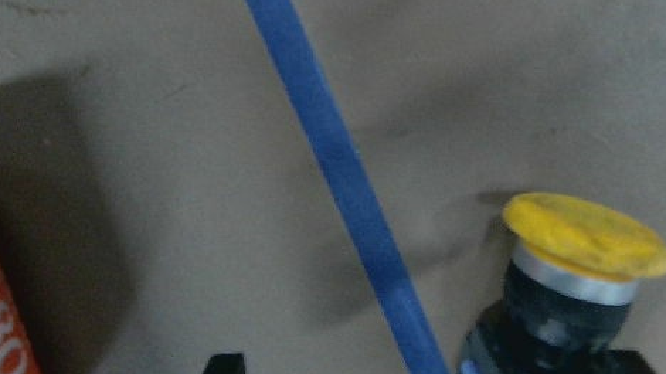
Query: Sideways move to line up with the yellow-capped button, please. Give it in m. A rough figure will do.
Result: 0.03 metres right
Query: Based on the hand-eye camera, up or down to aim at the yellow-capped button?
Result: up
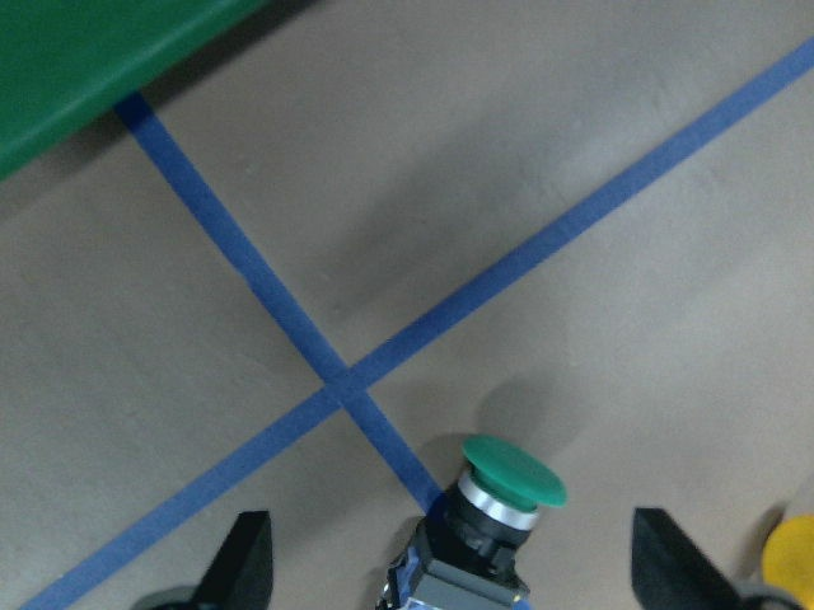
Query: Sideways move to line up with the yellow button, please. Give it in m. A rough figure will do.
Result: 0.13 metres right
Query: Based on the hand-eye camera, up or down to aim at the yellow button?
Result: down
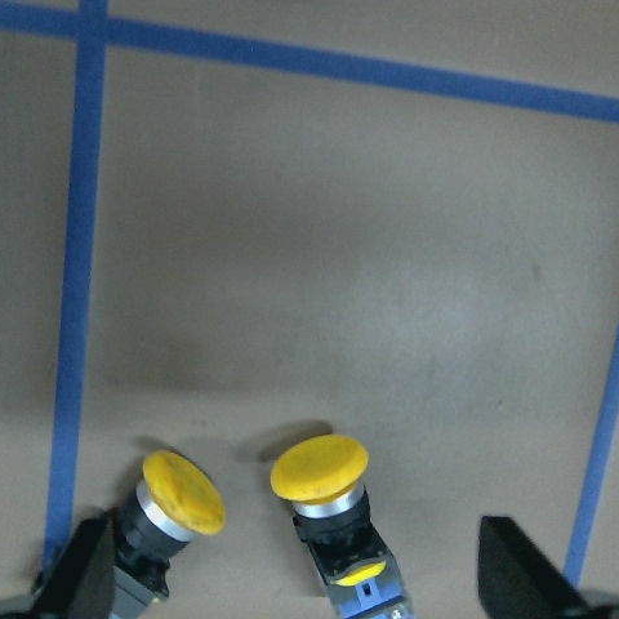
Query: Sideways move to line up with the yellow button at <181, 489>, please. Give it in m. A rough figure will do.
Result: 0.04 metres left
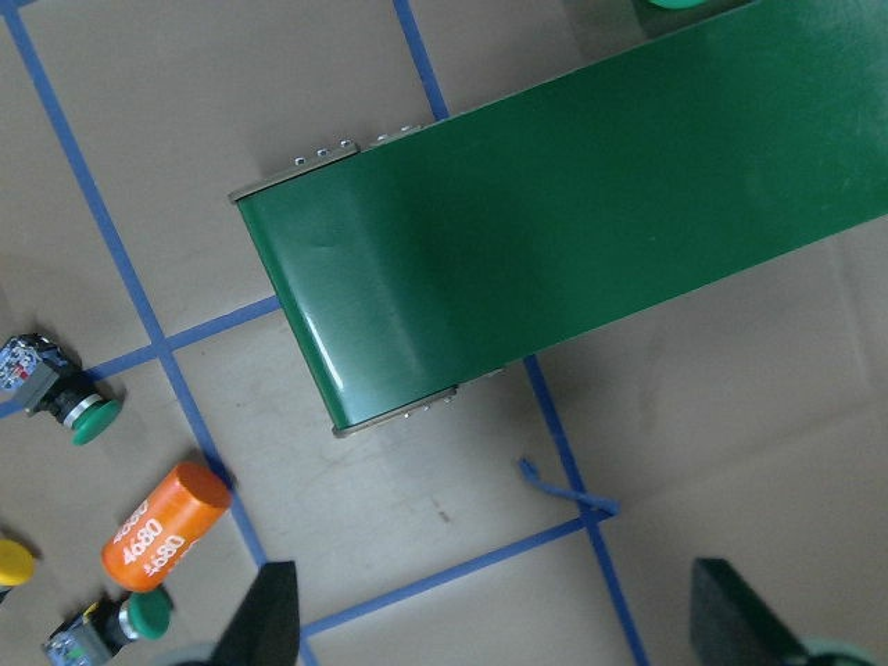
Query: Sideways move to line up with the yellow button, please. Give it in m. A rough figure will do.
Result: 0.32 metres left
